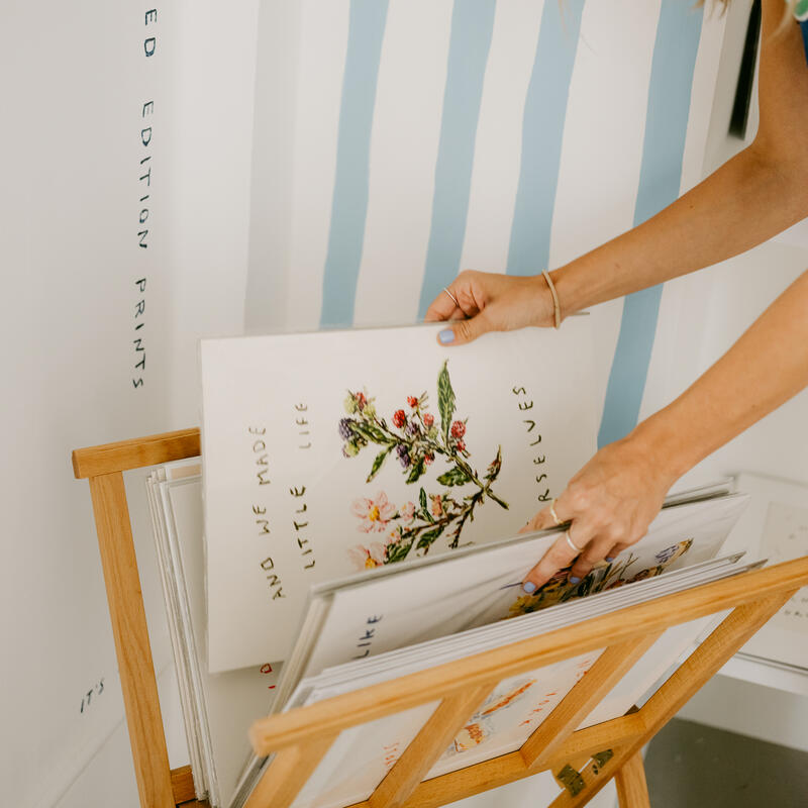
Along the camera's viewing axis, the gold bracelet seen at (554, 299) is 1.20 m out.
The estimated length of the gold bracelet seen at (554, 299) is 0.06 m.
